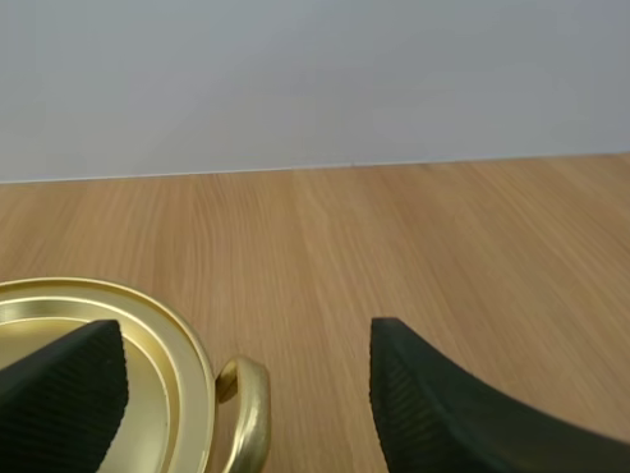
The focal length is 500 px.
Q1. Camera distance of pixel column 197, row 9?
A1. 0.395 metres

Q2. Camera distance of the side handle at column 249, row 423?
A2. 0.161 metres

Q3. Camera distance of pixel column 454, row 316?
A3. 0.328 metres

Q4. Camera distance of pixel column 244, row 427?
A4. 0.161 metres

